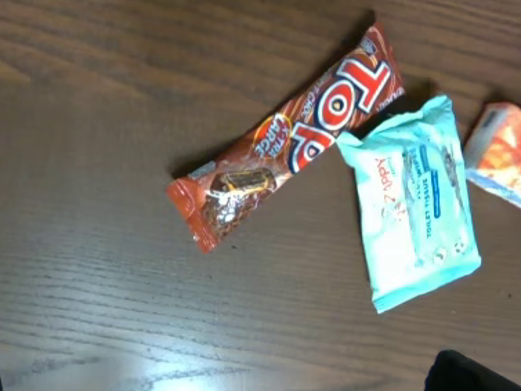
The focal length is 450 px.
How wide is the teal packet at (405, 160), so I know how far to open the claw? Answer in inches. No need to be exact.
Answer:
The teal packet at (405, 160): about 3 in.
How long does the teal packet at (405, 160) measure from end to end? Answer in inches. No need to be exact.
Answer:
Roughly 5 in.
